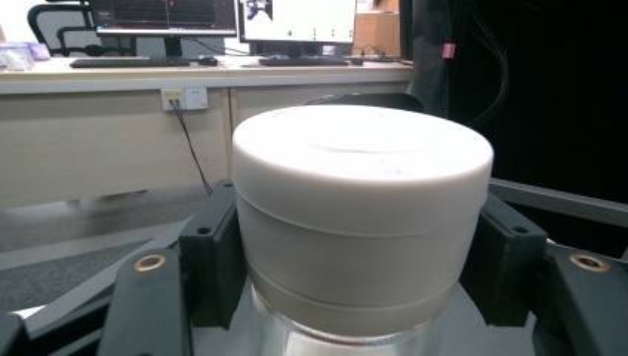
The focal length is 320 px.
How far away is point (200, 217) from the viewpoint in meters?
0.080

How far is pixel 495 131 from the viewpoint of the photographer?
1392 millimetres

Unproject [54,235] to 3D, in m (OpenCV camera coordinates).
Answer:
(-1.231, 0.267, 1.511)

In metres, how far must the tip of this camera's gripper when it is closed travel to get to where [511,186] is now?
0.227

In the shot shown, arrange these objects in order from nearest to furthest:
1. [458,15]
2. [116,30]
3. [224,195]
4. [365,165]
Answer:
[365,165], [224,195], [458,15], [116,30]

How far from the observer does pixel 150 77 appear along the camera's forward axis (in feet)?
4.120

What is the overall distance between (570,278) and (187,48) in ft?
6.141

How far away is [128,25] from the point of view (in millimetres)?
1433

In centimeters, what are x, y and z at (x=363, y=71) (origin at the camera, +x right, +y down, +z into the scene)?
(23.8, -51.3, 154.8)

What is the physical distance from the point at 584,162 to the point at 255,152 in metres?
1.567

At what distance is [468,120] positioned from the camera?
1.370m

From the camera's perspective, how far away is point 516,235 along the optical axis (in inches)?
2.74

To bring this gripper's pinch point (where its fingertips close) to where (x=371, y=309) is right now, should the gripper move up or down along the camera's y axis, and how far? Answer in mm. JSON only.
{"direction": "down", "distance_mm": 19}

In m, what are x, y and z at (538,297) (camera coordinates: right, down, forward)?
(0.048, 0.026, 0.069)

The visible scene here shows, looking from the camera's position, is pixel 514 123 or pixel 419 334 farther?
pixel 514 123

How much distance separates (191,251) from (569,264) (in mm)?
80

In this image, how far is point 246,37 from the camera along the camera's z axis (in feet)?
5.197

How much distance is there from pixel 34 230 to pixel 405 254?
6.614ft

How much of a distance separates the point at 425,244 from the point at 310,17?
1.776 m

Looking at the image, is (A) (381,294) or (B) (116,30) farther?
(B) (116,30)

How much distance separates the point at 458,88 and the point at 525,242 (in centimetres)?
146.0

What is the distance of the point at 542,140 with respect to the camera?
1.308 m

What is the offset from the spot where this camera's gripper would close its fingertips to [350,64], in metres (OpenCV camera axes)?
(0.177, -0.595, 1.544)

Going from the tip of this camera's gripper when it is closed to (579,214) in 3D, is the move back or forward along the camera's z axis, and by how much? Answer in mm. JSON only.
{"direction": "forward", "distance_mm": 134}

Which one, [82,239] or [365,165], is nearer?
[365,165]

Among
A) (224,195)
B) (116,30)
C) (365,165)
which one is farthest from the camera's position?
(116,30)

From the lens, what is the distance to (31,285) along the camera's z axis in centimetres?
123.1
